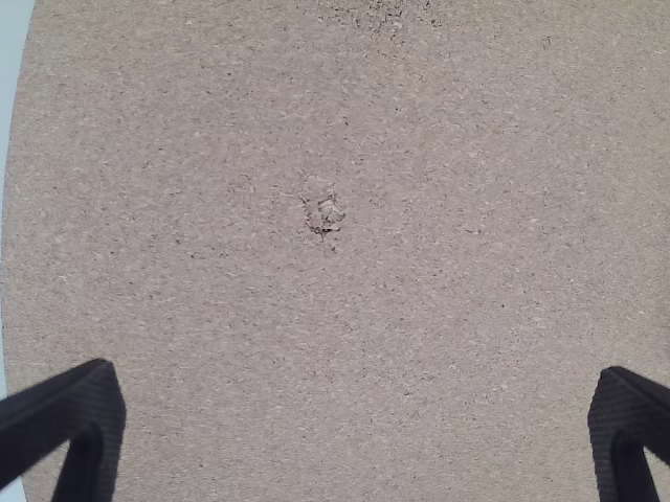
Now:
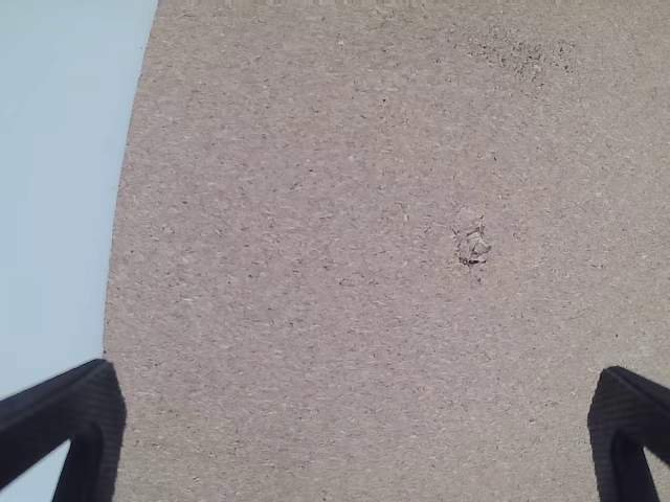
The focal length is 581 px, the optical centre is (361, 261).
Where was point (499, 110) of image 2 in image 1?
[352, 73]
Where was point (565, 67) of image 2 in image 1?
[432, 21]
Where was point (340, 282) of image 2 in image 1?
[192, 255]
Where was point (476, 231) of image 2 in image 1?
[329, 199]
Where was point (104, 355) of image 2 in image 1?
[4, 329]
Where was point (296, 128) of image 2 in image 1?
[147, 109]
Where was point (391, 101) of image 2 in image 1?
[236, 75]
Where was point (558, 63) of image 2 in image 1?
[423, 18]
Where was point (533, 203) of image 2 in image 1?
[392, 167]
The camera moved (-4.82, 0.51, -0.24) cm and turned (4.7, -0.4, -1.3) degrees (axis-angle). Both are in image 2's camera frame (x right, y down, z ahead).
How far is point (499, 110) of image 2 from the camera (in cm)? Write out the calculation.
Same point in image 1: (352, 73)
Lens distortion: too large to triangulate
Estimated depth ≈ 18.9 cm
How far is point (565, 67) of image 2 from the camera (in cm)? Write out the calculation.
Same point in image 1: (432, 21)
Lens distortion: too large to triangulate
Estimated depth ≈ 19.0 cm
